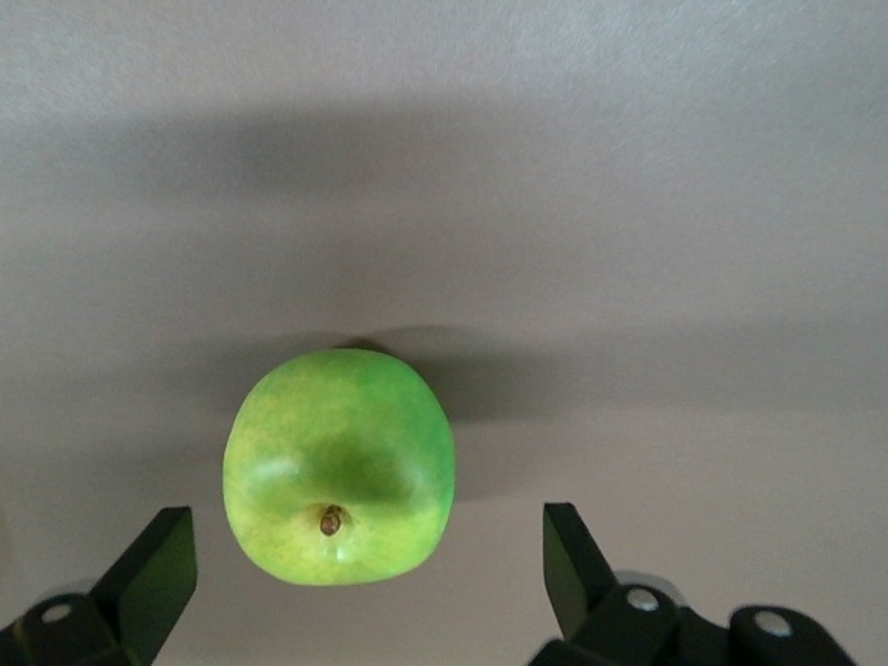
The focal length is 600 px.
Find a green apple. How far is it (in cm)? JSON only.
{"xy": [338, 454], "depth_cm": 18.1}
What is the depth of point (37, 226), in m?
0.232
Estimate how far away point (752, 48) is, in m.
0.188
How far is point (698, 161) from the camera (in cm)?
20.1
